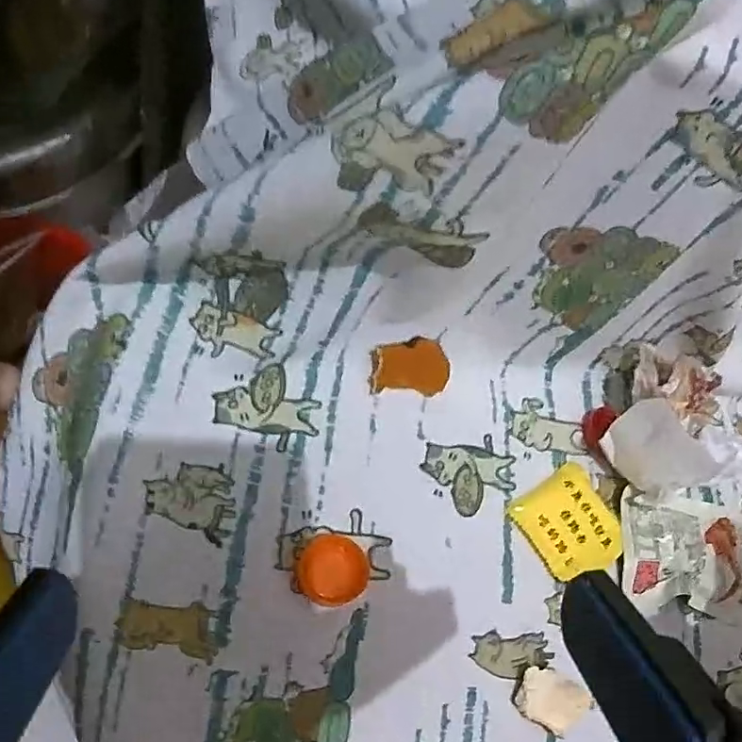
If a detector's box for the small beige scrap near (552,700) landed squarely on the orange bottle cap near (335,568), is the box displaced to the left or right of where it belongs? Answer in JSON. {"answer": "left"}
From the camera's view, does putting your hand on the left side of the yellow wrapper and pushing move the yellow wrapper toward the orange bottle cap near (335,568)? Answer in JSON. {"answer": "no"}
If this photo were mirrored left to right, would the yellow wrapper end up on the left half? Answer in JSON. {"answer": "yes"}
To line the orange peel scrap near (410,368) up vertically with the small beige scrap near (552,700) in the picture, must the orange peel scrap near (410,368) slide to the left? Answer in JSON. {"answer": "no"}
